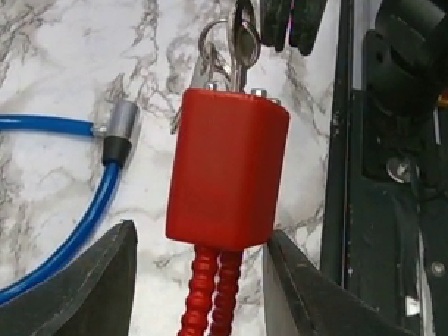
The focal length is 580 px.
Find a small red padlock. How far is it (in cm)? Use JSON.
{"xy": [231, 134], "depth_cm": 10.8}
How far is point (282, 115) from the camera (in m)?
0.11
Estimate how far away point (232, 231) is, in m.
0.11
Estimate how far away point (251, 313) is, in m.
0.43
